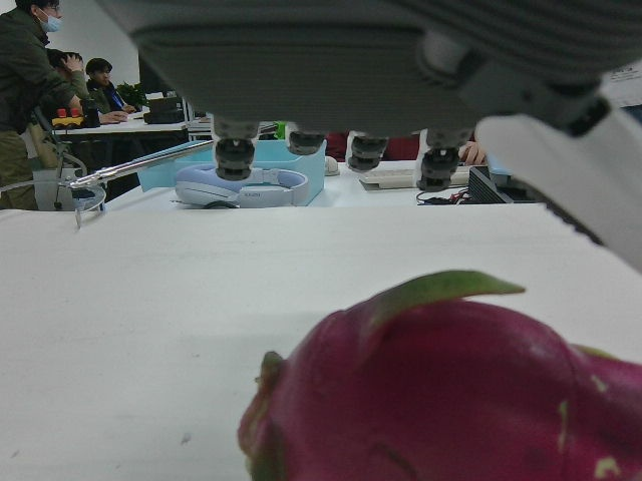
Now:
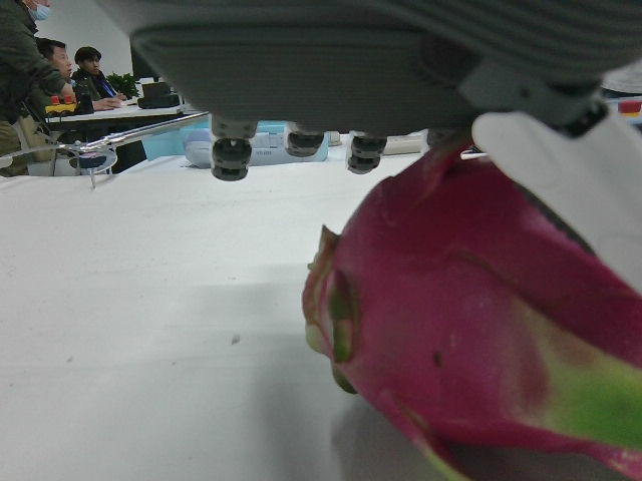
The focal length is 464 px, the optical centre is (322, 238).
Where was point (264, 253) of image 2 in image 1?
[234, 323]
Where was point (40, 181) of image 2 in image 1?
[26, 217]
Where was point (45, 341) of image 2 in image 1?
out of view
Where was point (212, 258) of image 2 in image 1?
[180, 326]
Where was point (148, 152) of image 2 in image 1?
[143, 182]
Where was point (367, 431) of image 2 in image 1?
out of view
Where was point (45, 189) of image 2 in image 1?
[31, 227]
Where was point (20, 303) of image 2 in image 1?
out of view
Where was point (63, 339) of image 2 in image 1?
[13, 425]
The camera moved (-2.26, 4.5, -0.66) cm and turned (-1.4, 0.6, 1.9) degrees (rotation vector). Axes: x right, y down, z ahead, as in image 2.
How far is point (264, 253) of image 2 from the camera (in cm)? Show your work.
Same point in image 1: (234, 323)
Lens distortion: small
Corrected for the turn = (234, 323) rotated by (1.4, -0.6, -1.9) degrees = (232, 314)
Parallax in y = 314 − 253 = 61 px
Pixels from centre = 314 − 238 = 76 px
Depth = (focal length × move down − pixels from centre × move ahead) ÷ parallax = (464 × 4.5 − 76 × (-0.66)) ÷ 61 = (2088 − (-50.16)) ÷ 61 = 2138.16 ÷ 61 = 35.1 cm
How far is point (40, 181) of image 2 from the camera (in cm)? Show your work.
Same point in image 1: (26, 217)
Lens distortion: small
Corrected for the turn = (26, 217) rotated by (1.4, -0.6, -1.9) degrees = (18, 215)
Parallax in y = 215 − 181 = 34 px
Pixels from centre = 215 − 238 = -23 px
Depth = (focal length × move down − pixels from centre × move ahead) ÷ parallax = (464 × 4.5 − (-23) × (-0.66)) ÷ 34 = (2088 − 15.18) ÷ 34 = 2072.82 ÷ 34 = 61.0 cm
